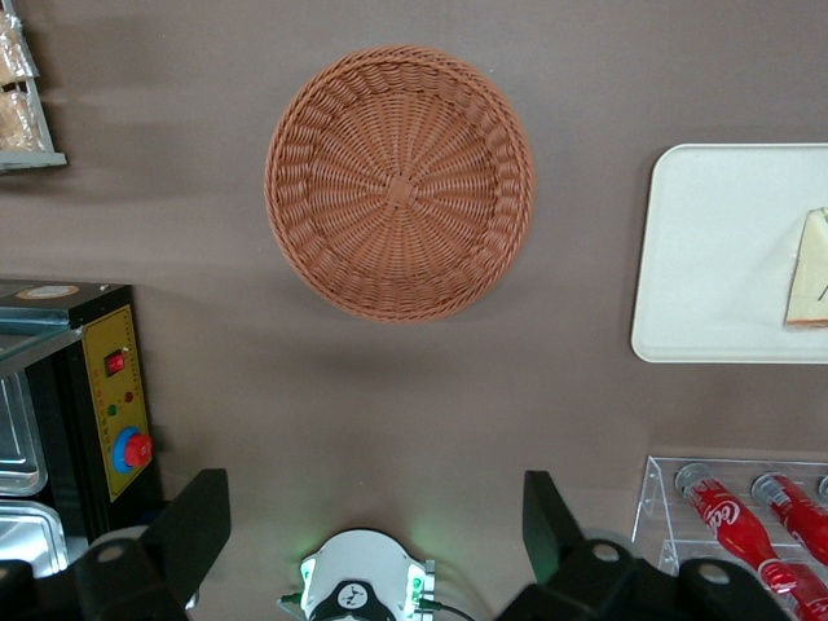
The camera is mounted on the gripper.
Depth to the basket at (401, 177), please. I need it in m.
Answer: 0.580
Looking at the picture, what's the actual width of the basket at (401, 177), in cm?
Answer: 28.8
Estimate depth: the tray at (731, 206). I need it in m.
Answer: 0.585
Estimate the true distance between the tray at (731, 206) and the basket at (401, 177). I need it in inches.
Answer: 15.3
